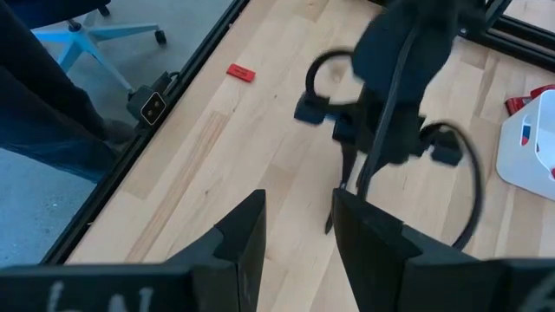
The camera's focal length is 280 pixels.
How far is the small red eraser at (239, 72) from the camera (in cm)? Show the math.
Real span ≈ 4.8 cm
Opposite edges: (229, 68), (253, 77)
Span in the image = √((253 - 229)² + (77 - 68)²) = 26 px
Depth = focal length · real span / span in the image = 280 · 4.8 / 26 = 51.7 cm
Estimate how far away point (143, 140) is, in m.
0.450
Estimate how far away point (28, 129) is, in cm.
77.8
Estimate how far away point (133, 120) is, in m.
1.332
